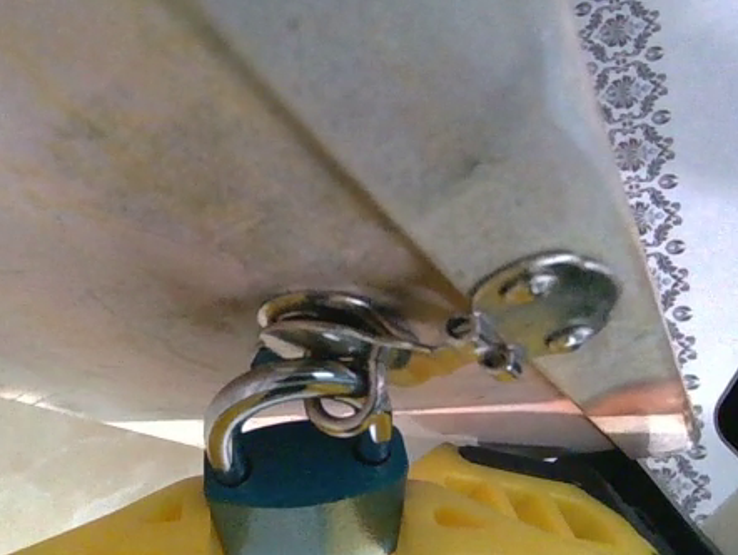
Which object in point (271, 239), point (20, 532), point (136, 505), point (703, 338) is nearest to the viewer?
point (271, 239)

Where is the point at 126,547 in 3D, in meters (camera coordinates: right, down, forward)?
(-0.027, 0.030, 0.070)

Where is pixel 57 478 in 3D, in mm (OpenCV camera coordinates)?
(-65, 42, 131)

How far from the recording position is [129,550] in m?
0.07

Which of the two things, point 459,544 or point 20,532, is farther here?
point 20,532

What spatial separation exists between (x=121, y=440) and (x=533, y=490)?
0.09 meters

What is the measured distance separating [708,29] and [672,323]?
0.26m

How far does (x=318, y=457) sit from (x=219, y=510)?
14mm

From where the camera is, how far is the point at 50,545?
68 mm

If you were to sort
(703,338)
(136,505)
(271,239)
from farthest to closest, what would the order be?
(703,338), (136,505), (271,239)

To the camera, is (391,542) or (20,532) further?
(20,532)

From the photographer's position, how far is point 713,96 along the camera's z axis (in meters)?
0.60

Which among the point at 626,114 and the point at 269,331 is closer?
the point at 269,331

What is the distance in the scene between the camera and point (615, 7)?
2.111ft

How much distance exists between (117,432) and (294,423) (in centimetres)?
8.5

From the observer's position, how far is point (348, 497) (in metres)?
0.08

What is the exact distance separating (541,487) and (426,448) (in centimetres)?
2.4

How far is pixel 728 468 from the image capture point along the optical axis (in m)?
0.58

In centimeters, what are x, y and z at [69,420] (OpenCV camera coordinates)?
(-6.5, 3.1, 13.6)

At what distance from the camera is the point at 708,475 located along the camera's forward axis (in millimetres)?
589

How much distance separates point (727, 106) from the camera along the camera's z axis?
599 mm

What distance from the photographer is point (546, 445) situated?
0.474ft
